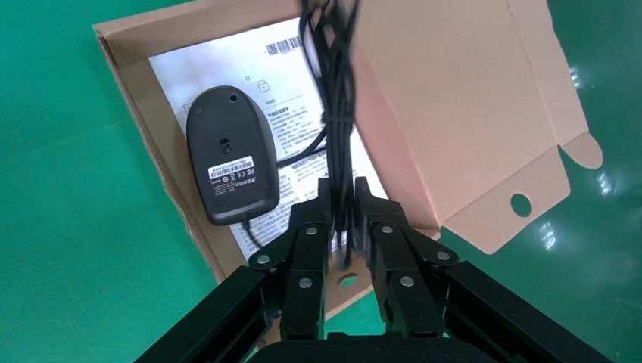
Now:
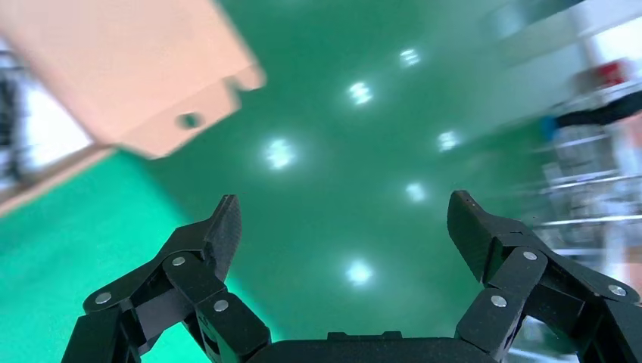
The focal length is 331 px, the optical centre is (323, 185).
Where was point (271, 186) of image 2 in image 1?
[545, 283]
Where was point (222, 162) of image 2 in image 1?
hidden
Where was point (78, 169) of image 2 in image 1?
hidden
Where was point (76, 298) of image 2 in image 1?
out of view
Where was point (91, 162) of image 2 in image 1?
hidden
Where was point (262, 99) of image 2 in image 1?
hidden
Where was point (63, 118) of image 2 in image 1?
[375, 175]
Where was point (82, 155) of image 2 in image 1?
hidden
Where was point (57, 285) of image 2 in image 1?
out of view
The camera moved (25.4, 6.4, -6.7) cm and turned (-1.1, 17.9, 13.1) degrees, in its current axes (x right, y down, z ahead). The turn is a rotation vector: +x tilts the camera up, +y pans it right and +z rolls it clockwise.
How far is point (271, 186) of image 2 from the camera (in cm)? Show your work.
In image 1: (545, 283)
Lens distortion: small
Without the rotation = (545, 283) rotated by (1.1, -17.9, -13.1) degrees = (430, 228)
Shift in x = 430 − 271 = 159 px
Pixels from centre = 430 − 323 = 107 px
Depth = (focal length × move right − pixels from centre × move ahead) / shift = (331 × 25.4 − 107 × (-6.7)) / 159 = (8407.4 − (-716.9)) / 159 = 9124.3 / 159 = 57.4 cm
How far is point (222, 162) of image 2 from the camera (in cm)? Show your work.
In image 1: hidden, so can't triangulate
Estimated depth ≈ 51.9 cm
